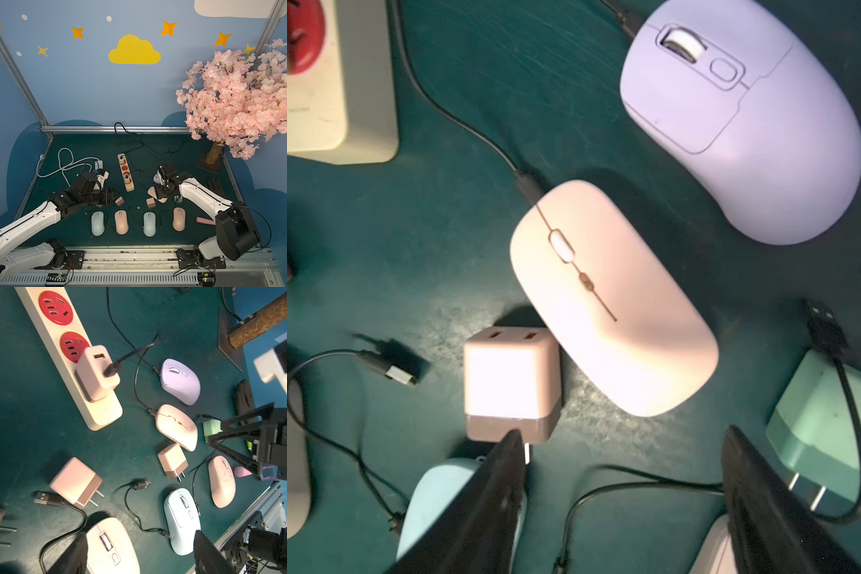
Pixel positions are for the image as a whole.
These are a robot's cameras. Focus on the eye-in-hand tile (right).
Prompt: Horizontal and vertical move so the jaws point at the flat pink mouse at 614,298?
Response: left 1 mm / up 17 mm

Prompt: if the hand moves 27 mm straight ahead, does it still fall short of the loose pink charger at 512,388
Answer yes or no.
Response: yes

Prompt: what's the side-to-side gap from the fingers to the loose pink charger at 512,388
Response: left 47 mm

